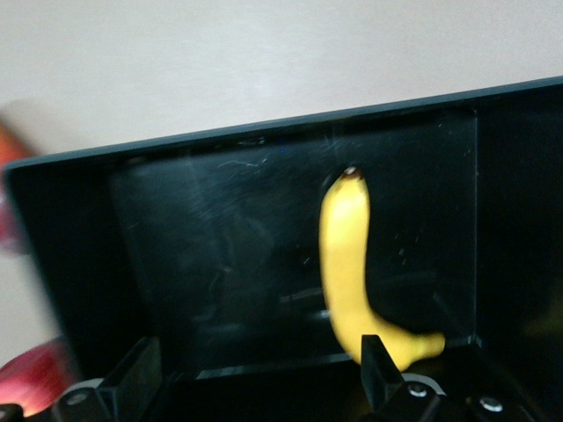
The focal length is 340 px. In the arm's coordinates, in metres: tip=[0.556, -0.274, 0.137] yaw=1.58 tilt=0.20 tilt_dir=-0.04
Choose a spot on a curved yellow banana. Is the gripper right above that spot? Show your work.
Curved yellow banana: at (345, 210)
Going straight down, the gripper lands at: (273, 240)
Offset right in the image ≈ 0.056 m
Offset up in the image ≈ 0.035 m
Image right, in the arm's axes = (cos(yaw), sin(yaw)) = (cos(1.58), sin(1.58)) = (-0.009, 1.000)
Image up, in the arm's axes = (-sin(yaw), cos(yaw)) = (-1.000, -0.009)
Move = offset right × image right + offset up × image up = 0.056 × (-0.009, 1.000) + 0.035 × (-1.000, -0.009) = (-0.036, 0.056) m
Target = tip + move = (0.556, -0.274) + (-0.036, 0.056) = (0.520, -0.218) m
Distance to move = √((-0.036)² + 0.056²) = 0.067 m
Lined up (within 0.02 m)? 0.067 ≥ 0.02, so no
